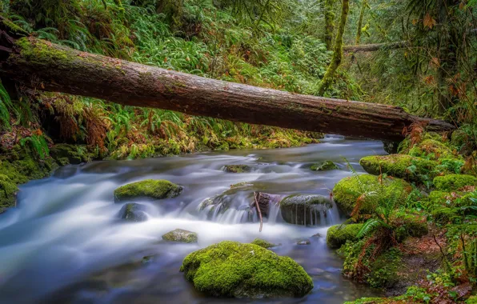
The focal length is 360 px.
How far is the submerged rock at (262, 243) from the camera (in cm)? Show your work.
Opposite edges: (253, 239), (273, 246)
Physical span ≈ 28.7 cm
Apparent span = √((273 − 253)² + (246 − 239)²) = 21 px
Depth = focal length × physical span ÷ apparent span = 360 × 28.7 ÷ 21 = 492.0 cm
